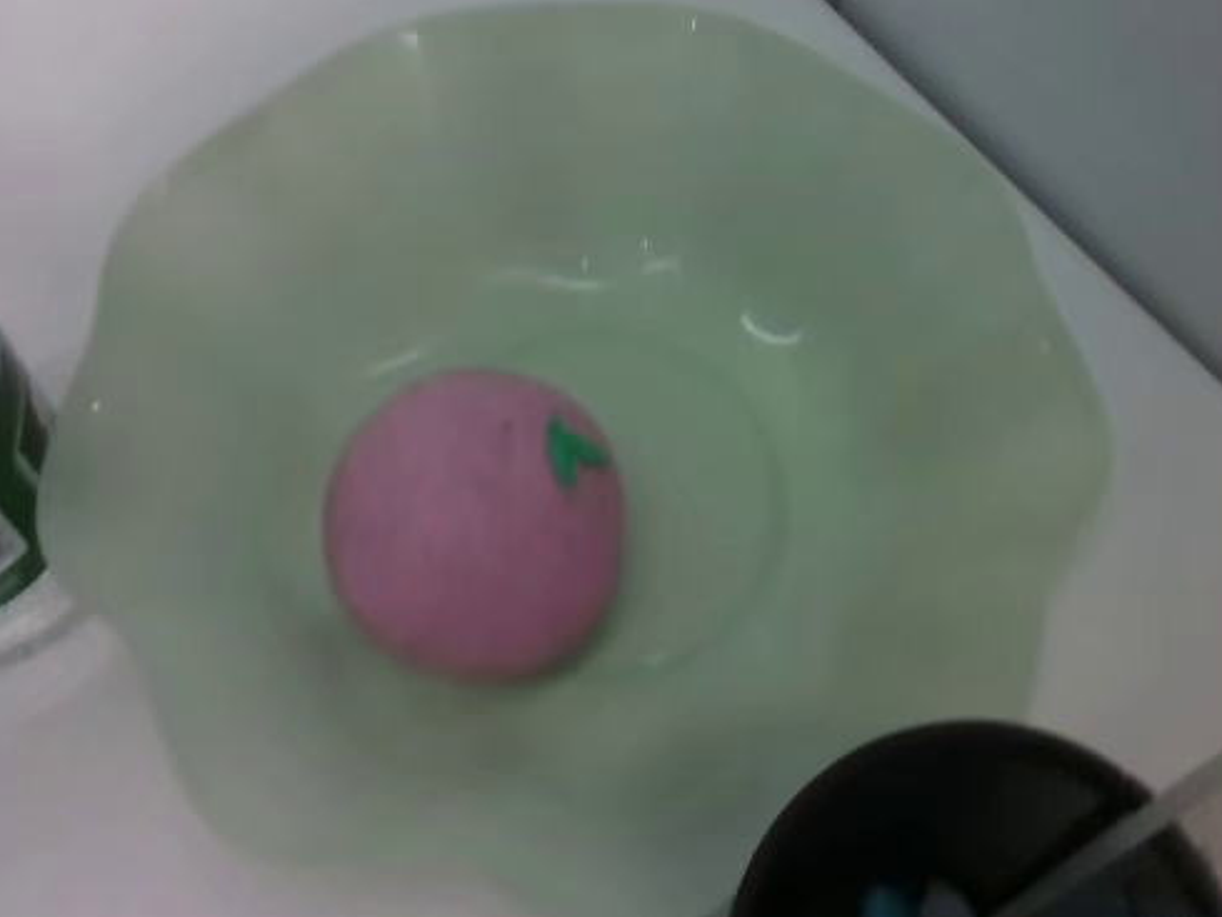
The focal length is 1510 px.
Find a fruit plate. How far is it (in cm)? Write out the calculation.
Position in the image: (990, 373)
Opposite edges: (160, 718), (998, 178)
Apparent size = sqrt((998 - 160)^2 + (718 - 178)^2) = 997 px
True size ≈ 21.4 cm
Distance = focal length * true size / apparent size = 1510 * 21.4 / 997 = 32.4 cm
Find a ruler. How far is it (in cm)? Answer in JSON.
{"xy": [1188, 830], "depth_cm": 22.7}
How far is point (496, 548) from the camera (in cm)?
30.2
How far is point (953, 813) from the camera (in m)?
0.263
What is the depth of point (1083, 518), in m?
0.330
